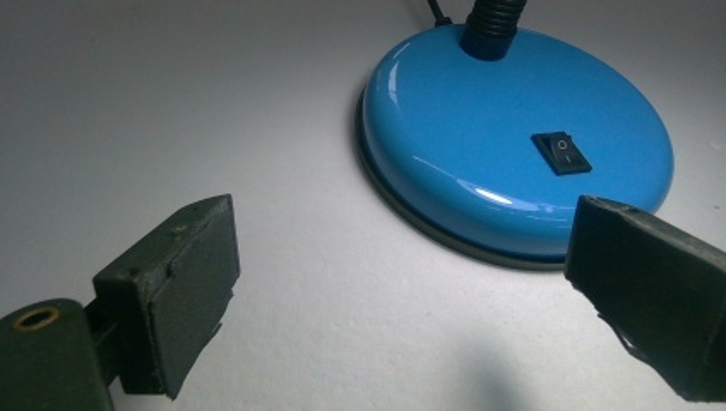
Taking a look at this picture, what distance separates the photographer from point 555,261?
13.7cm

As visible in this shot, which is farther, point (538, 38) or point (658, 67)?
point (658, 67)

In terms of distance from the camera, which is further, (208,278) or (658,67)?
(658,67)

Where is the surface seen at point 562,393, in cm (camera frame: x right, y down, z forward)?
(6.3, 5.9, 11.5)

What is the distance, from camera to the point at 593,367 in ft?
0.396

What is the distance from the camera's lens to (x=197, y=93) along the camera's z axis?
184 mm

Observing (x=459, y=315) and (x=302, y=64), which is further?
(x=302, y=64)

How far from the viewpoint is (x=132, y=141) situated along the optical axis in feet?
0.531

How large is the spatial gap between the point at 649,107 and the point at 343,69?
0.151 metres

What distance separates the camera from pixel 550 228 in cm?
13.0

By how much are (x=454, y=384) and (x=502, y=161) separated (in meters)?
0.080

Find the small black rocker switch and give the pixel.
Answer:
(559,153)

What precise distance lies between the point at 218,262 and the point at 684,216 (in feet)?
0.636

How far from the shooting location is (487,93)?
163 millimetres

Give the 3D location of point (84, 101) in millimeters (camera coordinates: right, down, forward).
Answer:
(-131, -49, 174)

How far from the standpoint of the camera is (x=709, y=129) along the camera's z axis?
204mm

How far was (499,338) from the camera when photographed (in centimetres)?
12.4

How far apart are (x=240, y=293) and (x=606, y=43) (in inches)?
11.05
